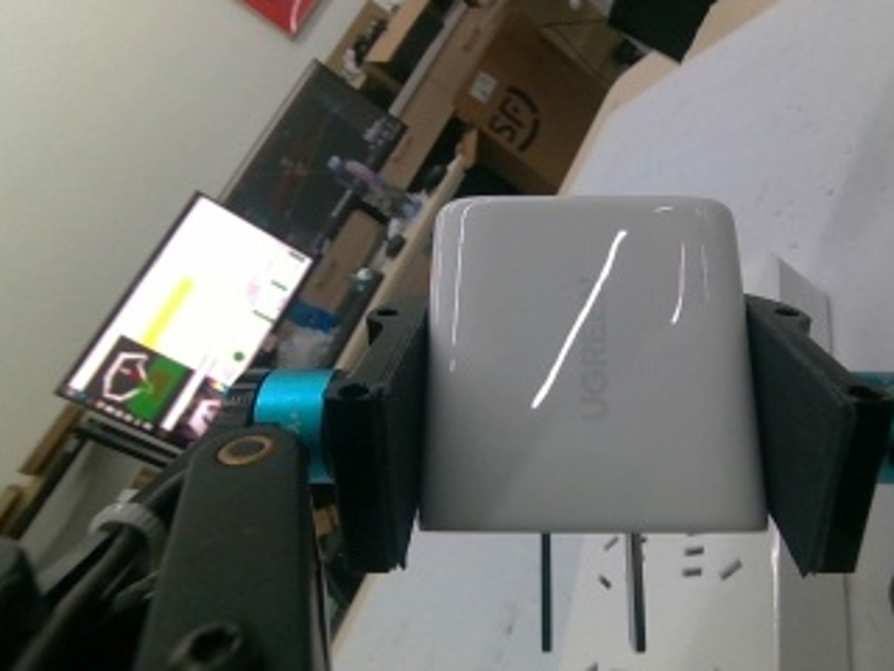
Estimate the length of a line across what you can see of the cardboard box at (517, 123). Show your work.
Physical size ≈ 57.9 cm
Endpoints: (491, 165), (564, 53)
Size in pixels = √((564 - 491)² + (165 - 53)²) = 134 px
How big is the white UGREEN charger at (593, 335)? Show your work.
Physical size ≈ 4.4 cm
Endpoints: (593, 197), (593, 529)
Size in pixels = 529 - 197 = 332 px
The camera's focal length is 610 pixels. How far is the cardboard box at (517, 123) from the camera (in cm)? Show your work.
Distance = focal length × physical size / size in pixels = 610 × 57.9 / 134 = 263.6 cm
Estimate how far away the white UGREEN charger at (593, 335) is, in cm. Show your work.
Distance = focal length × physical size / size in pixels = 610 × 4.4 / 332 = 8.1 cm
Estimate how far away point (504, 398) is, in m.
0.076
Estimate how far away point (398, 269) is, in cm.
149.3
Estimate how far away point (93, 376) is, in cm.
150.2
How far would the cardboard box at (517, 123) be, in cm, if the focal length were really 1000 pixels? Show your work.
Distance = focal length × physical size / size in pixels = 1000 × 57.9 / 134 = 432.1 cm
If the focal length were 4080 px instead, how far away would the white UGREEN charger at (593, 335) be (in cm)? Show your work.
Distance = focal length × physical size / size in pixels = 4080 × 4.4 / 332 = 54.1 cm
